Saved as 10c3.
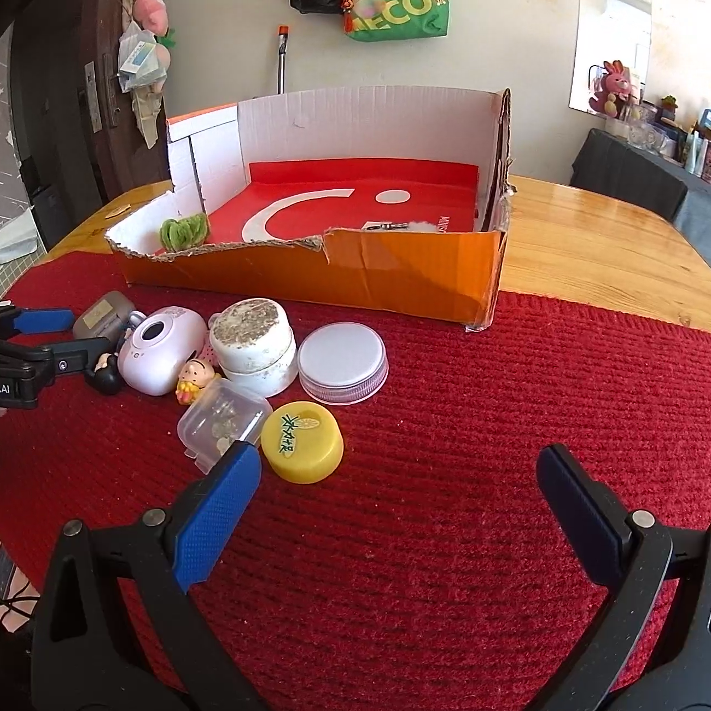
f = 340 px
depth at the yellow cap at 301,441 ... 0.102 metres.
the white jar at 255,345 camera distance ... 0.111 metres.
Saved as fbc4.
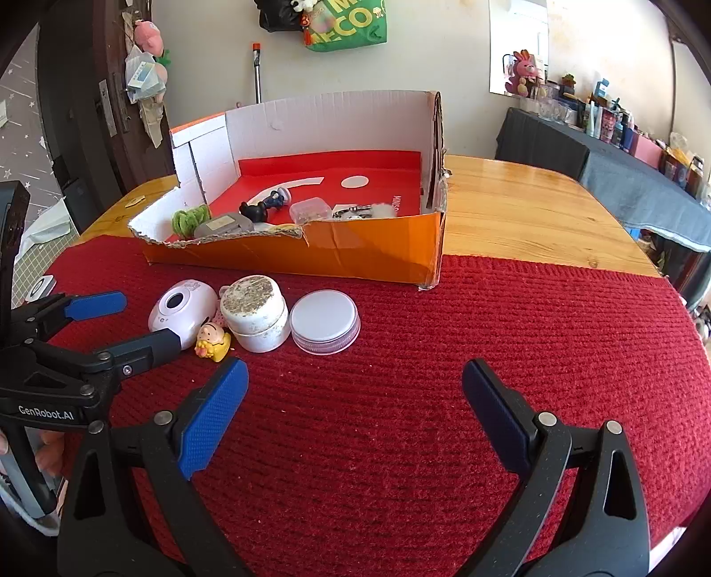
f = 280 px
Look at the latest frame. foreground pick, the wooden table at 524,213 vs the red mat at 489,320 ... The red mat.
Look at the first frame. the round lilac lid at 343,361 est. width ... 0.034 metres.
